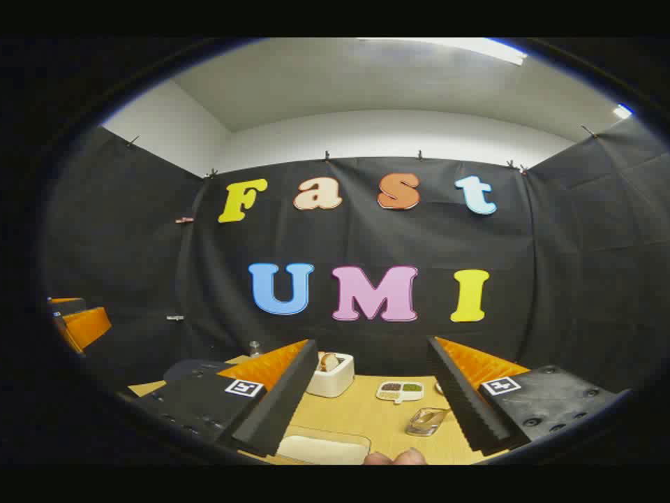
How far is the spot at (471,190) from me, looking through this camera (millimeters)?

772 millimeters.

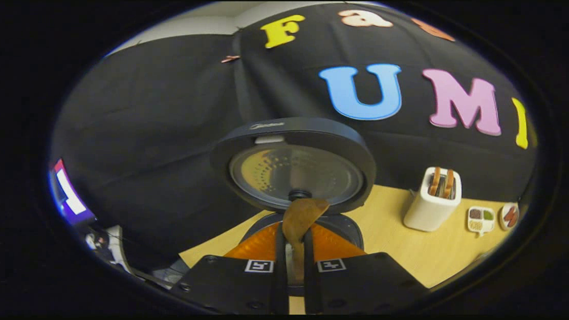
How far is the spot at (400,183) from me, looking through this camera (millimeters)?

534 millimeters.

